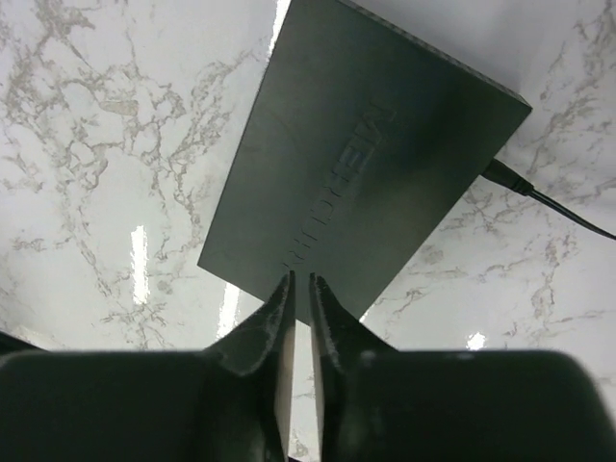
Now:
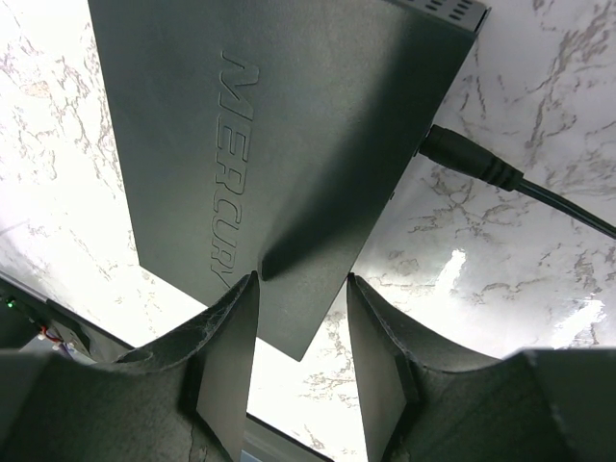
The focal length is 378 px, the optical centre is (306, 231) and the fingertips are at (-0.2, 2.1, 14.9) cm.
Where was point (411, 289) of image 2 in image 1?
[433, 275]
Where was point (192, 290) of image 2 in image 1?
[248, 287]
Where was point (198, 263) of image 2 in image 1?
[270, 257]
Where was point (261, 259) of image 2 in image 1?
[334, 252]
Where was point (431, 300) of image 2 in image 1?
[447, 283]
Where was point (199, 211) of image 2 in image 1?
[295, 209]
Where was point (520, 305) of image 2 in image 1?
[508, 280]
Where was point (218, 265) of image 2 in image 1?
[291, 257]
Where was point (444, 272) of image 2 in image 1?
[461, 260]
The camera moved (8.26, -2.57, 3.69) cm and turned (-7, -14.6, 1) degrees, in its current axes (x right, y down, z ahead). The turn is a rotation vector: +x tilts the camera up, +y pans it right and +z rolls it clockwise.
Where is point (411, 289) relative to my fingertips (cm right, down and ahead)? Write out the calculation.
Match in image 1: (433, 275)
Lens distortion: small
Corrected for the turn = (433, 275) rotated by (7, 14.6, -1) degrees = (552, 228)
Shift in x = 552 - 411 = 141 px
Pixels from centre = 552 - 306 = 246 px
Depth = (focal length × move right - pixels from centre × move ahead) / shift = (378 × 8.26 - 246 × 3.69) / 141 = (3122.28 - 907.74) / 141 = 2214.54 / 141 = 15.7 cm
Right of the camera = (x - centre x) × depth / focal length = (411 - 306) × 15.7 / 378 = 4.4 cm
Down from the camera = (y - centre y) × depth / focal length = (289 - 231) × 15.7 / 378 = 2.4 cm
From the fingertips = (right, down, depth) - fingertips = (4.4, 2.4, 15.7) - (-0.2, 2.1, 14.9) = (4.6, 0.3, 0.8) cm
Would closing now pinch that exact spot? maybe
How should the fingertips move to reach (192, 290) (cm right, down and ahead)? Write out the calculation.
Match in image 1: (248, 287)
Lens distortion: small
Corrected for the turn = (248, 287) rotated by (7, 14.6, -1) degrees = (346, 240)
Shift in x = 346 - 192 = 154 px
Pixels from centre = 346 - 306 = 40 px
Depth = (focal length × move right - pixels from centre × move ahead) / shift = (378 × 8.26 - 40 × 3.69) / 154 = (3122.28 - 147.6) / 154 = 2974.68 / 154 = 19.3 cm
Right of the camera = (x - centre x) × depth / focal length = (192 - 306) × 19.3 / 378 = -5.8 cm
Down from the camera = (y - centre y) × depth / focal length = (290 - 231) × 19.3 / 378 = 3.0 cm
From the fingertips = (right, down, depth) - fingertips = (-5.8, 3.0, 19.3) - (-0.2, 2.1, 14.9) = (-5.6, 0.9, 4.4) cm
Would closing now pinch that exact spot? no
